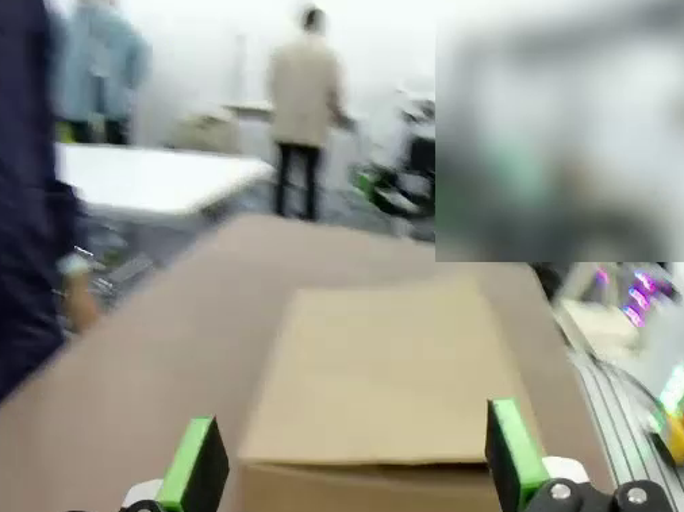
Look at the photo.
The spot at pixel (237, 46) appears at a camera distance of 3964 mm.
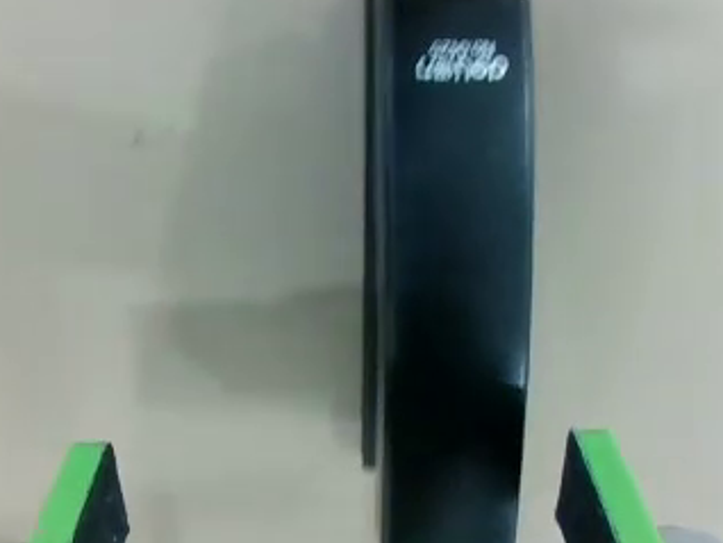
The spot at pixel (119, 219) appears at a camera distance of 189 mm.
